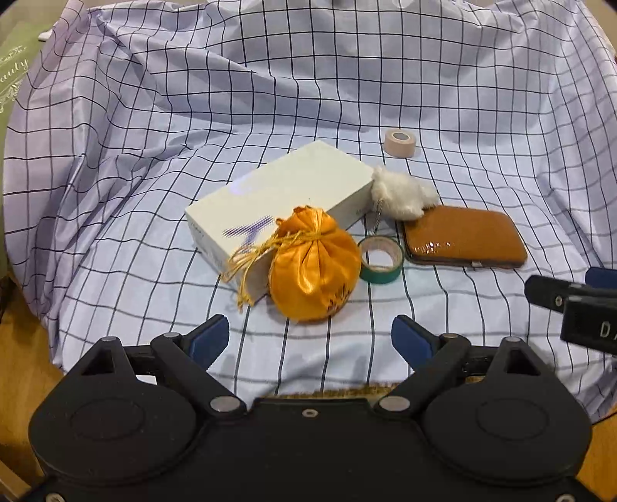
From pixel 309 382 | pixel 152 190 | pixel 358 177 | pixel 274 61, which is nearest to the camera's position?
pixel 309 382

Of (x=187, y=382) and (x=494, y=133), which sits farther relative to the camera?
(x=494, y=133)

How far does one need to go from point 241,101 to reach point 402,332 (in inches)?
15.98

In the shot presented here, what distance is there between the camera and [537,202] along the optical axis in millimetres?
339

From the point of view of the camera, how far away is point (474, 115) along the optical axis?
377mm

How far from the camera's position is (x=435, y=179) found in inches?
14.57

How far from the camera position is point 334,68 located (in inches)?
14.76

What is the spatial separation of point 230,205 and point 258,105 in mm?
244

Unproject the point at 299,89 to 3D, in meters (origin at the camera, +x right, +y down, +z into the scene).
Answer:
(-0.017, -0.239, 0.377)

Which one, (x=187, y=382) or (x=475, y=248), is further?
(x=475, y=248)

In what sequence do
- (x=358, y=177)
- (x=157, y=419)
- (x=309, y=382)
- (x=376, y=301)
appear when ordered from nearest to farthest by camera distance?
(x=157, y=419) → (x=309, y=382) → (x=376, y=301) → (x=358, y=177)

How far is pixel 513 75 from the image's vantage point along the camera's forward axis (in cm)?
31.4

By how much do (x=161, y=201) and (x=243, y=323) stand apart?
191 millimetres

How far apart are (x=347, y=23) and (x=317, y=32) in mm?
47

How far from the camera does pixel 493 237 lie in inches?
10.70

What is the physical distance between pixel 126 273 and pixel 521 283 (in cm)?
41.0

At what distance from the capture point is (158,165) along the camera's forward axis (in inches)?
14.36

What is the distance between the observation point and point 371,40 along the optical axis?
0.335 metres

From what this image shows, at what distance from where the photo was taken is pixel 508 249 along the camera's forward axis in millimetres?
261

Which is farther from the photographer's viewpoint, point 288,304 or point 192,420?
point 288,304

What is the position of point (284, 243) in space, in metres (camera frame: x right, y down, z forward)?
(-0.018, -0.006, 0.199)

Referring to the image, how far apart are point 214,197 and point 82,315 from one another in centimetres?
19.4

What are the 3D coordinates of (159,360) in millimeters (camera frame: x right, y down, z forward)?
(-49, 35, 78)
